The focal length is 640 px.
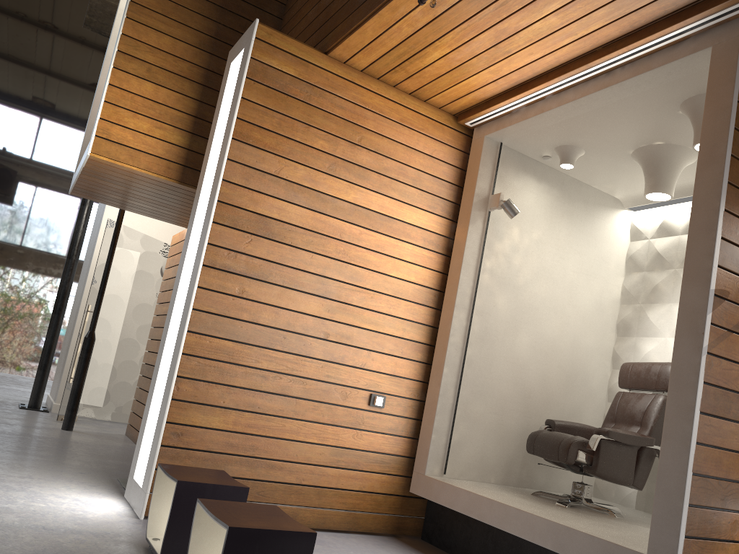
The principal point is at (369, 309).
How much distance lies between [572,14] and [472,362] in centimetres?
230

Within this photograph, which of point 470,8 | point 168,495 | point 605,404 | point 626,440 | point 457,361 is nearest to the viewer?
point 168,495

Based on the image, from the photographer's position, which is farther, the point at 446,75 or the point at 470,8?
the point at 446,75

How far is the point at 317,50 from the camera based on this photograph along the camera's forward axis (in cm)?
422

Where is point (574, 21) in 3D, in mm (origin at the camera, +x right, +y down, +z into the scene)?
(1092, -1535, 3410)

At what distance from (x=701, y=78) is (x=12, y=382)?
10.9m

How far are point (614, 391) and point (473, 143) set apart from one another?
2.29 m

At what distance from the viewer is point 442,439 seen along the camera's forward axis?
4404 mm

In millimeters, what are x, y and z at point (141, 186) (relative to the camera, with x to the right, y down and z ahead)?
(-1855, -995, 5191)

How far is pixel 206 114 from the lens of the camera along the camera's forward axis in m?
5.02

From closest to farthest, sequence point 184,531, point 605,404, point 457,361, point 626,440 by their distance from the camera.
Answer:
1. point 184,531
2. point 626,440
3. point 457,361
4. point 605,404

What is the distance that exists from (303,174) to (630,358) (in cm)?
300

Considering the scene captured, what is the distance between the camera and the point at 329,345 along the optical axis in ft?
13.8

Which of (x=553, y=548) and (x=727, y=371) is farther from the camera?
(x=553, y=548)

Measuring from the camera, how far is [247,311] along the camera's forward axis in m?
3.92

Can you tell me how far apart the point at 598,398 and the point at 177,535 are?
11.8ft

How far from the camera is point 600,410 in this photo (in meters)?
5.19

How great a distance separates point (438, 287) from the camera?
15.2ft

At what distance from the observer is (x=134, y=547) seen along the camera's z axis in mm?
3068

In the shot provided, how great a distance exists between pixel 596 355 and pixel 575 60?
2410mm

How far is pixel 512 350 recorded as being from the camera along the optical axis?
15.5 feet

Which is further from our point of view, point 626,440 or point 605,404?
point 605,404

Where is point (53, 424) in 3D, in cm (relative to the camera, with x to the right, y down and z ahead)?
(-331, 121, 669)
